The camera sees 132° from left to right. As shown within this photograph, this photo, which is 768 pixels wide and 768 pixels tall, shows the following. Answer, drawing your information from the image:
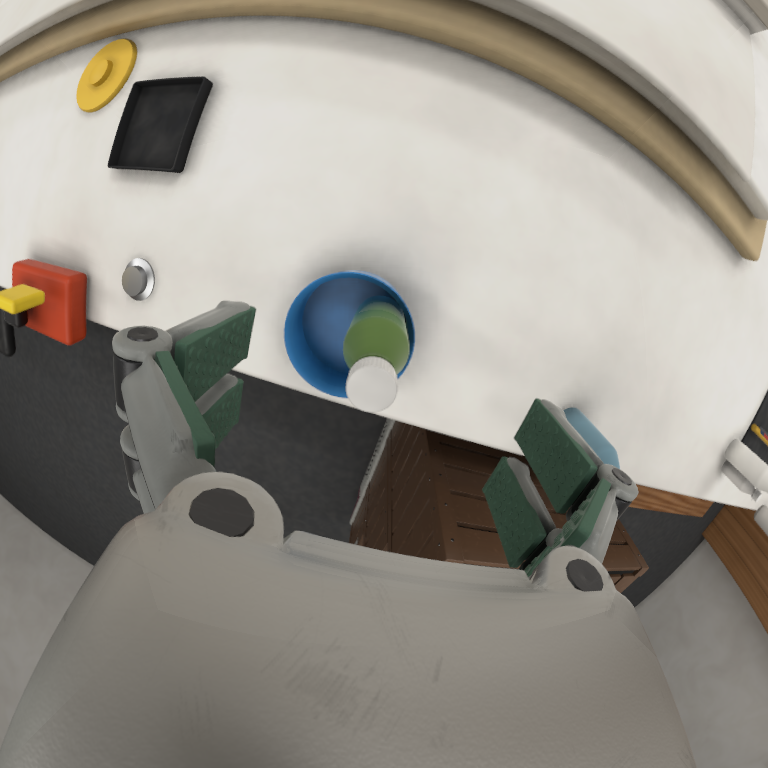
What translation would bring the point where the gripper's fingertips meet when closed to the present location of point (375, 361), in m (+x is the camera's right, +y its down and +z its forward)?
(-0.005, -0.023, 0.064)

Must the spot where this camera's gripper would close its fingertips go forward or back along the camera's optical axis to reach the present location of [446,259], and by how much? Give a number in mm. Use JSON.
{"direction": "forward", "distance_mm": 202}

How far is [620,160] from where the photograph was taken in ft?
0.87

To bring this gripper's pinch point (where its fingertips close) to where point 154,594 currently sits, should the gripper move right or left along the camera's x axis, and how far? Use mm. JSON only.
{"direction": "left", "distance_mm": 21}

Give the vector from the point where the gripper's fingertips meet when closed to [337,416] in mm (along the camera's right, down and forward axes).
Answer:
(-183, 118, 1178)

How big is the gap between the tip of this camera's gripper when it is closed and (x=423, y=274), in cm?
24.8

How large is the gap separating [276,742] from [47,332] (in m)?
0.59

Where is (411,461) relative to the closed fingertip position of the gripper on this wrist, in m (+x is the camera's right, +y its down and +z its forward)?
(0.064, 0.170, 0.634)

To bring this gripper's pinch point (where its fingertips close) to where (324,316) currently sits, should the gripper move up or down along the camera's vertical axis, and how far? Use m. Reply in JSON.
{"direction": "up", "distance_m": 0.084}

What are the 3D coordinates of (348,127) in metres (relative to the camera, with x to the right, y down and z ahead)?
(-0.037, -0.264, 0.273)

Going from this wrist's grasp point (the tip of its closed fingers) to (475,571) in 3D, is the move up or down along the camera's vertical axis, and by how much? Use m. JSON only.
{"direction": "down", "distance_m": 0.018}

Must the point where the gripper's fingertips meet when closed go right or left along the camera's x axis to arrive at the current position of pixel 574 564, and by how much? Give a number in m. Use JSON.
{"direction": "right", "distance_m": 0.032}

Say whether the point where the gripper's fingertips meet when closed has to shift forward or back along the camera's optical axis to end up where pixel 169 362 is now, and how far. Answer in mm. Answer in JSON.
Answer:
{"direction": "back", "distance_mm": 67}

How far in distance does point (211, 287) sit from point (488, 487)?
35.8cm

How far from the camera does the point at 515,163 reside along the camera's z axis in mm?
283

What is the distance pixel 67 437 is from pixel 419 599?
247.5 centimetres

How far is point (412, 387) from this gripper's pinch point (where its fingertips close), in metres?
0.27

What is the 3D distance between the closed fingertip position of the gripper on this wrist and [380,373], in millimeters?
60

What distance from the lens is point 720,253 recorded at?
29.4cm

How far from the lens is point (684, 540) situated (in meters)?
1.81
